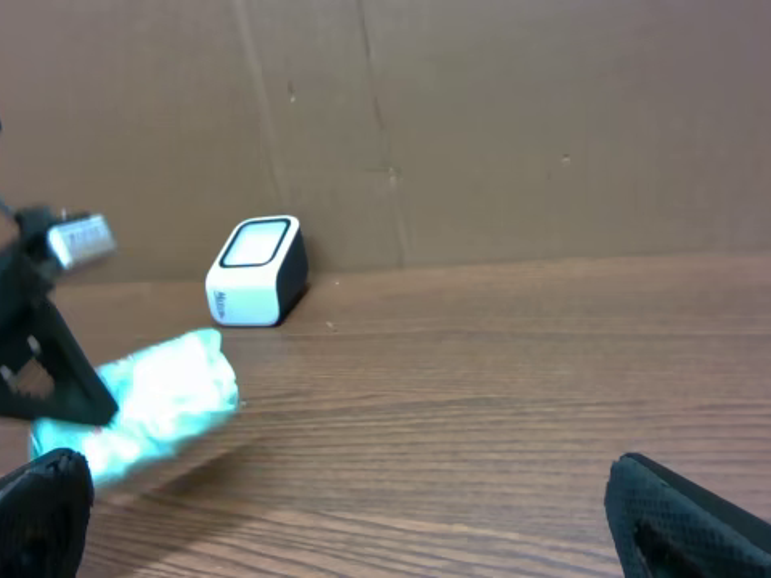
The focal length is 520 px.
Query: my fingertips and the teal packet at (169, 384): how far apart in metres? Round it. Return JSON.
Result: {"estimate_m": 0.23}
